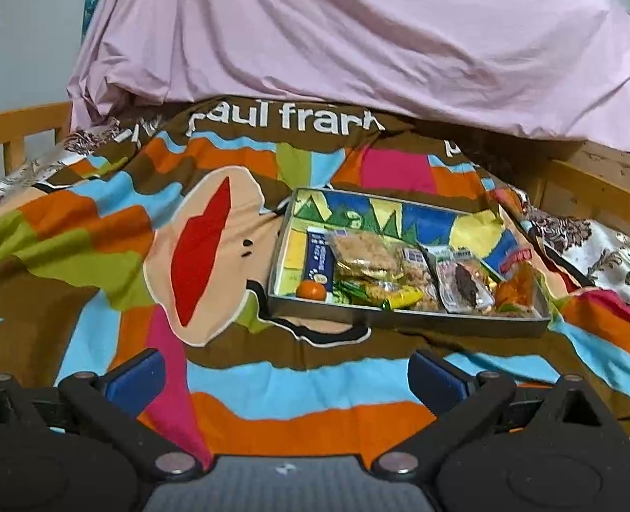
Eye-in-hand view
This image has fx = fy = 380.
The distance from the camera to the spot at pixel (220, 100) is 72 cm.
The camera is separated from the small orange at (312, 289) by 41 cm.
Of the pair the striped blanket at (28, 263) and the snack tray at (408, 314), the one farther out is the snack tray.
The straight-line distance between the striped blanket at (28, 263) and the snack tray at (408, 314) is 38 cm.
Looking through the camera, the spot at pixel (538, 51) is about 64 cm away.
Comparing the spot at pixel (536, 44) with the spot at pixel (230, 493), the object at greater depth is the spot at pixel (536, 44).
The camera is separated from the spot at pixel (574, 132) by 66 cm.
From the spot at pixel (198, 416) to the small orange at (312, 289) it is 20 cm.
